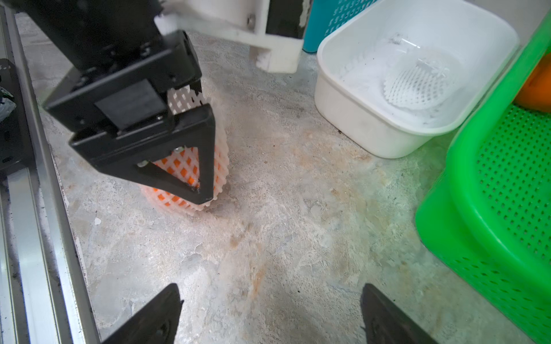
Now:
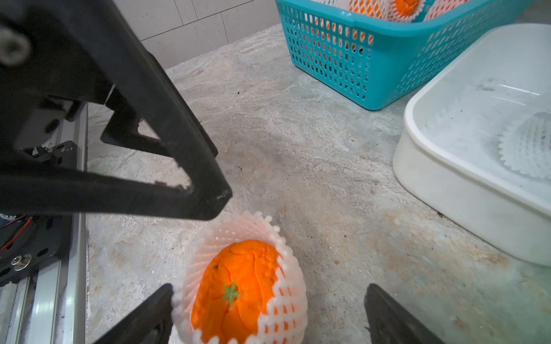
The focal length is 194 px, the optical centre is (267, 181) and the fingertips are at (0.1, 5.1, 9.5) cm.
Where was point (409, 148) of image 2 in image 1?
[319, 79]
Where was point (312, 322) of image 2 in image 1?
[245, 197]
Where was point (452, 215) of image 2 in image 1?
[346, 131]
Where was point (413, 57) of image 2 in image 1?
[336, 4]
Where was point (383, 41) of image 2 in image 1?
out of view
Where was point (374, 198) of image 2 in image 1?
[298, 121]
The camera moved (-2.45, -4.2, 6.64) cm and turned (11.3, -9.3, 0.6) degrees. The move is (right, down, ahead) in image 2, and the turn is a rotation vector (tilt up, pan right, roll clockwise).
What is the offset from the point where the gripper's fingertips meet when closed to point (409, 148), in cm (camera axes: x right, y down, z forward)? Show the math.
Match in image 1: (319, 79)
Lens distortion: small
Without the rotation = (319, 79) rotated by (-11.3, 9.3, -0.6) degrees = (348, 119)
Shift in x = 348 - 409 = -61 px
Pixels from centre = 348 - 267 = 81 px
Depth = (focal length * move right - pixels from centre * move ahead) / shift = (194 * (-2.45) - 81 * 6.64) / (-61) = (-475.3 - 537.84) / (-61) = -1013.14 / (-61) = 16.6 cm
Right of the camera = (x - centre x) * depth / focal length = (409 - 267) * 16.6 / 194 = 12.2 cm
Down from the camera = (y - centre y) * depth / focal length = (148 - 181) * 16.6 / 194 = -2.8 cm
From the fingertips = (right, down, depth) - fingertips = (12.2, -2.8, 16.6) - (0.1, 5.1, 9.5) = (12.1, -7.9, 7.1) cm
Would closing now pinch that exact spot? no
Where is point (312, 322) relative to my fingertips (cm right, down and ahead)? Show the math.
Match in image 1: (245, 197)
Lens distortion: small, but non-square pixels can throw off triangulation
Depth ~ 15.0 cm
Right of the camera ~ 3.5 cm
Down from the camera ~ 10.2 cm
From the fingertips = (right, down, depth) - fingertips = (3.5, 10.2, 15.0) - (0.1, 5.1, 9.5) = (3.4, 5.1, 5.5) cm
Would closing now pinch that exact spot? no
